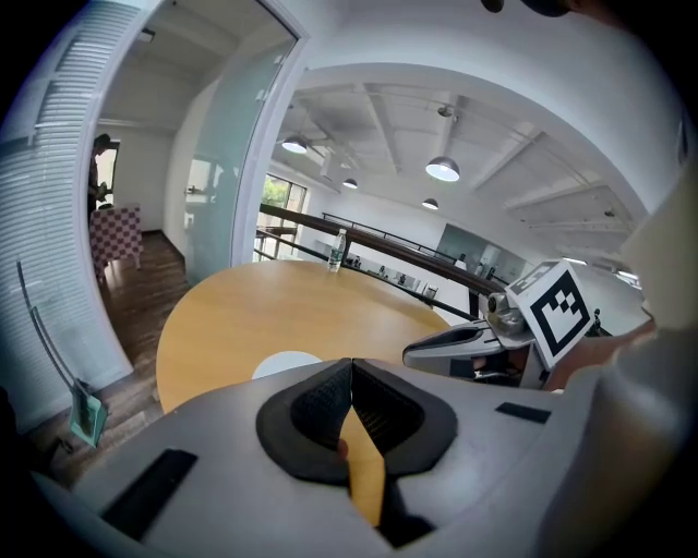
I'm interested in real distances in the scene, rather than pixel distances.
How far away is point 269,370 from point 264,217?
572.6cm

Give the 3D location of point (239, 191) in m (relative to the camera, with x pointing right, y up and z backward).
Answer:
(-0.715, 0.557, -0.868)

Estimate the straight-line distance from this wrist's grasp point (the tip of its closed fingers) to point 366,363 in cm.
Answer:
1.3

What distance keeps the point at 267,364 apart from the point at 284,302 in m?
0.238

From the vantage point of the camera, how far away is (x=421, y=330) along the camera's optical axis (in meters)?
0.568

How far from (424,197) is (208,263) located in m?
6.237

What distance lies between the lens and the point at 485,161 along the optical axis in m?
2.997

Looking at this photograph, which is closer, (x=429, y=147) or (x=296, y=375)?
(x=296, y=375)

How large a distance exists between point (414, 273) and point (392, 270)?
78.2cm

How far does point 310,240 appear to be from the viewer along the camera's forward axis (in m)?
5.675

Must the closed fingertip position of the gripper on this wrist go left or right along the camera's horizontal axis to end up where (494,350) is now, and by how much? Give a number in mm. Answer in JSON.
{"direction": "right", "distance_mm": 117}

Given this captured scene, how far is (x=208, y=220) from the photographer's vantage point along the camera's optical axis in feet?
3.385

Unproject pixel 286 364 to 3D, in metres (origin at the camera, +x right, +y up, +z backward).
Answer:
(-0.126, -0.170, -0.288)

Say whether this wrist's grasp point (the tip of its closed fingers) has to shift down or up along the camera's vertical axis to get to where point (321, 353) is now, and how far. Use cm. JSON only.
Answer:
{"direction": "down", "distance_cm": 12.0}

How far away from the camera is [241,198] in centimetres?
90.3

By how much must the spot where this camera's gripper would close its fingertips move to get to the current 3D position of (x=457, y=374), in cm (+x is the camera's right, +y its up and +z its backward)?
(9.4, -3.9, -1.8)

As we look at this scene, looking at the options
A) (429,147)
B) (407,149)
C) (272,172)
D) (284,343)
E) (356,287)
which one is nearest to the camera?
(284,343)

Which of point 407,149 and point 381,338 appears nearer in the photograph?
point 381,338

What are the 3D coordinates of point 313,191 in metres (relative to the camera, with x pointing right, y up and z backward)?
(-1.426, 3.324, -5.805)

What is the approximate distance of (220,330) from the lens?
30.8 centimetres

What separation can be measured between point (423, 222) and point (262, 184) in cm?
573.5

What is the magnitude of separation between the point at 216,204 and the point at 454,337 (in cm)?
150.9

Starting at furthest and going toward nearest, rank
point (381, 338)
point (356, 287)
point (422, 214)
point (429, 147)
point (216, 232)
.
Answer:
point (422, 214), point (429, 147), point (216, 232), point (356, 287), point (381, 338)

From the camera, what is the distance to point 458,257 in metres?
5.612

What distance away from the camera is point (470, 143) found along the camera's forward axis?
2.673 metres

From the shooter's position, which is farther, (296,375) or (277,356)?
(277,356)

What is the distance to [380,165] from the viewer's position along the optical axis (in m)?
5.017
